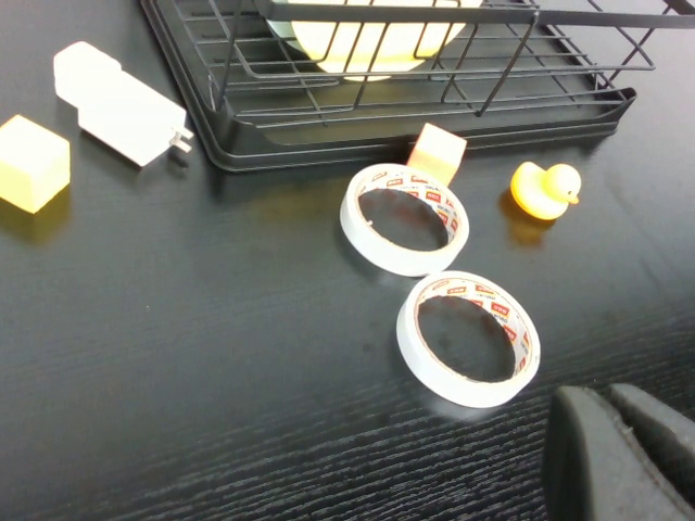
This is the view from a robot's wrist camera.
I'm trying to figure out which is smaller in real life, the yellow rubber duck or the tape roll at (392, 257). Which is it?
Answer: The yellow rubber duck
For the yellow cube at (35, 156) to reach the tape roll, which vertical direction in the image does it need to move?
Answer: Down
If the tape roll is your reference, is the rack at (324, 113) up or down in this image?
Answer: Up
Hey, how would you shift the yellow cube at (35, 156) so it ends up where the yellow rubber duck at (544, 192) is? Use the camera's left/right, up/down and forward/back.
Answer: 35 centimetres right, 0 centimetres down, 14 centimetres forward
